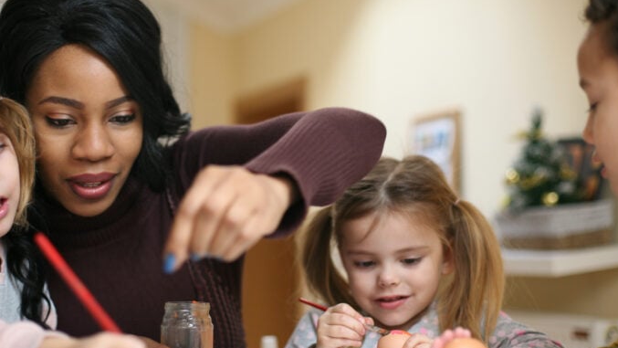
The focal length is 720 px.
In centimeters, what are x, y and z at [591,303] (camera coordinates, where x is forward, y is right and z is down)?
(235, 91, 42)

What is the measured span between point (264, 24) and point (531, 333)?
3432 millimetres

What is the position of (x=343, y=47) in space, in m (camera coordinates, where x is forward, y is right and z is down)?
(3.60, 0.17, -0.63)

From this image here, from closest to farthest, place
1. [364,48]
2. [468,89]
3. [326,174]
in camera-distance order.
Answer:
[326,174]
[468,89]
[364,48]

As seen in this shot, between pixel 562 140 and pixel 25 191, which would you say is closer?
pixel 25 191

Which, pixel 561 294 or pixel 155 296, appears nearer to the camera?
pixel 155 296

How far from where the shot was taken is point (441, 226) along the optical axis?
1.31 meters

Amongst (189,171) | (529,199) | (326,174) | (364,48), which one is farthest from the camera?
(364,48)

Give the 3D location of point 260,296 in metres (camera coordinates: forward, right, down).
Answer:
(4.25, -0.29, 0.72)

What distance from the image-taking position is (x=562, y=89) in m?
2.41

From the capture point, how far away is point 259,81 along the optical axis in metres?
4.27

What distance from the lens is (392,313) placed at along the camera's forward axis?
4.07 feet

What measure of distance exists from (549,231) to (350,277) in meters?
1.14

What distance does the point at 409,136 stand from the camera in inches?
122

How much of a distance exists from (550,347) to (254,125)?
0.57 meters

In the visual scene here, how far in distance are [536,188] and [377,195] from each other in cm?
114

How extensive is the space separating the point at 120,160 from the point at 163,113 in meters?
0.12

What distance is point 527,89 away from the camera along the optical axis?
100 inches

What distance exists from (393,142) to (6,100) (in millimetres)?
1520

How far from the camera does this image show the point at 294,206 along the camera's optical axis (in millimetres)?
773

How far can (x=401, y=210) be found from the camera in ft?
4.19

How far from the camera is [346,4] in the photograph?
360cm

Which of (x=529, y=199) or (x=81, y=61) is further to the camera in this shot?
(x=529, y=199)
